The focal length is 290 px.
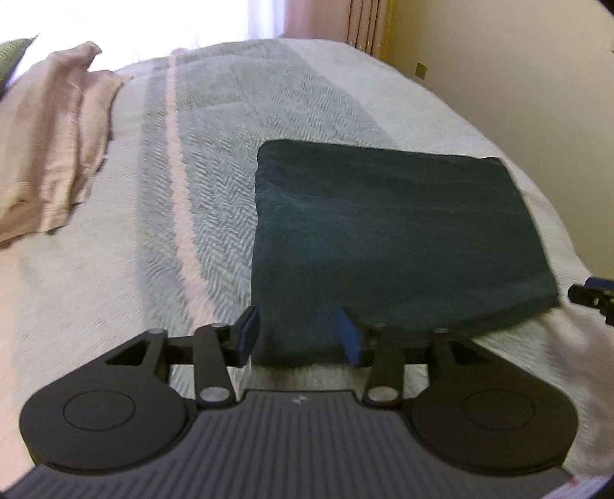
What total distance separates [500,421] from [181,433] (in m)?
0.072

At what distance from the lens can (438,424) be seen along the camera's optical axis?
5.0 cm

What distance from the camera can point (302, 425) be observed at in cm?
5.5

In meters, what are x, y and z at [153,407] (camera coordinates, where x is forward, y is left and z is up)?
(0.054, 0.037, -0.036)

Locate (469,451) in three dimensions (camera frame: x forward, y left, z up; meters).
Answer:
(0.041, -0.033, -0.040)

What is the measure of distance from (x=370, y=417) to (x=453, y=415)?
0.78 inches

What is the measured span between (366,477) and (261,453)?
0.069ft

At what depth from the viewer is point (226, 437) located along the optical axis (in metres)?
0.050

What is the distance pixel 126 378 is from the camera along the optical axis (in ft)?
0.201

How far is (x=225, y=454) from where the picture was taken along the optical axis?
0.045 m

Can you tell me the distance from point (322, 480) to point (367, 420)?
1.9 cm

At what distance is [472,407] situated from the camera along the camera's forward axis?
2.10 inches

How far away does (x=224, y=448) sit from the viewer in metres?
0.047

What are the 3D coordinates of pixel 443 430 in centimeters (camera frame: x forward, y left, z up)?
(4.8, -3.0, -3.8)

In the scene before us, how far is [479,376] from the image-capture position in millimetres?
63

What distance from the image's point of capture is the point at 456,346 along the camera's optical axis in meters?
0.083

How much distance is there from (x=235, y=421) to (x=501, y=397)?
2.58 inches
